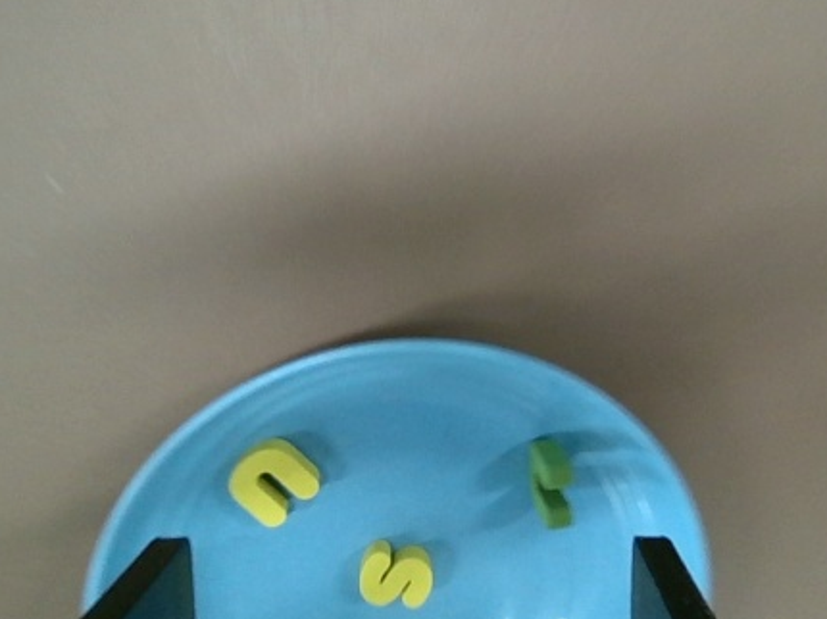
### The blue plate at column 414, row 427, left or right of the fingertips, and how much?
0.2 inches left

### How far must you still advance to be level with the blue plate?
about 3.1 inches

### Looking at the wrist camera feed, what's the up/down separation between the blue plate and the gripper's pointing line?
0.2 inches up

